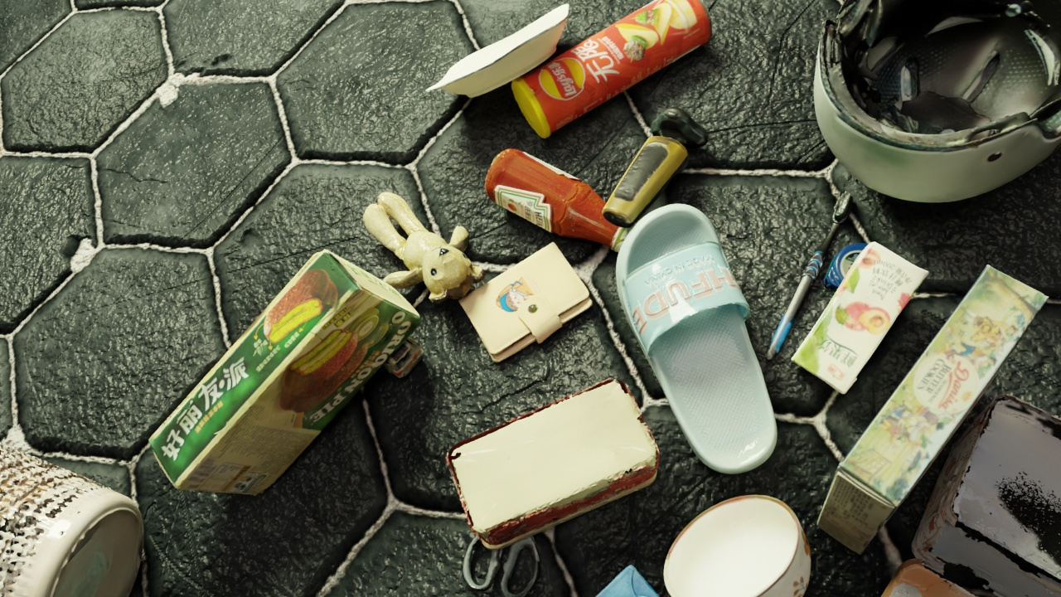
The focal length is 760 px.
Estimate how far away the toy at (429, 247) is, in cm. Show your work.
Edges: (362, 217), (483, 276)
Physical size ≈ 13.9 cm
Apparent size = √((483 - 362)² + (276 - 217)²) = 135 px
Depth = focal length · physical size / apparent size = 760 · 13.9 / 135 = 78.3 cm
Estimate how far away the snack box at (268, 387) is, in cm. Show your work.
Edges: (376, 275), (184, 490)
Physical size ≈ 26.4 cm
Apparent size = √((376 - 184)² + (490 - 275)²) = 288 px
Depth = focal length · physical size / apparent size = 760 · 26.4 / 288 = 69.7 cm
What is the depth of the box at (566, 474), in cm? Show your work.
Edges: (461, 503), (646, 424)
Physical size ≈ 17.1 cm
Apparent size = √((646 - 461)² + (503 - 424)²) = 201 px
Depth = focal length · physical size / apparent size = 760 · 17.1 / 201 = 64.7 cm
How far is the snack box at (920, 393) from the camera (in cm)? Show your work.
Edges: (1022, 282), (832, 537)
Physical size ≈ 23.4 cm
Apparent size = √((1022 - 832)² + (537 - 282)²) = 318 px
Depth = focal length · physical size / apparent size = 760 · 23.4 / 318 = 55.9 cm
